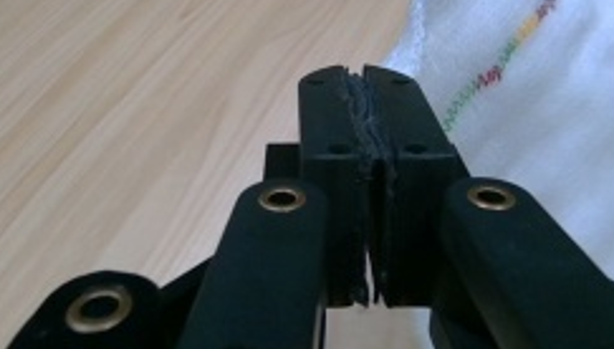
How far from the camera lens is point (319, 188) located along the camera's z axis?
3.35 inches

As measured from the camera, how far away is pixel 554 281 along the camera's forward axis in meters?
0.061

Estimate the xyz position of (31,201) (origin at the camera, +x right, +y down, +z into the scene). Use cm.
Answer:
(-13.0, 1.2, 26.1)

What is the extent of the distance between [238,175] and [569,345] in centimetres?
20.0

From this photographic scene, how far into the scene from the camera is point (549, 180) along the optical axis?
0.194 metres

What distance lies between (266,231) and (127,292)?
18 mm

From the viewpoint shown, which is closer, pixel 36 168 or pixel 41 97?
pixel 36 168

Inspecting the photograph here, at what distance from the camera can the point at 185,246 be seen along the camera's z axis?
232mm

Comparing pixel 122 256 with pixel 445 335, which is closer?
pixel 445 335

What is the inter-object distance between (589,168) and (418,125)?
0.444 ft

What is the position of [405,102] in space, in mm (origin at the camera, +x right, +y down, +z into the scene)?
(18, -13, 99)

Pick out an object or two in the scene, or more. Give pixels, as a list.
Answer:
- cloth (562,79)

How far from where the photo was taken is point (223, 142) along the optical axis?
0.256 meters

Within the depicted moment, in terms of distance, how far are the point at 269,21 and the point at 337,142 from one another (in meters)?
0.222

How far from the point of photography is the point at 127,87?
0.950 ft

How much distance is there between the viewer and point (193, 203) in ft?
0.793

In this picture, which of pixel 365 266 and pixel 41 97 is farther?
pixel 41 97

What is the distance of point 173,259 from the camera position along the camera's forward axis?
23.0 centimetres
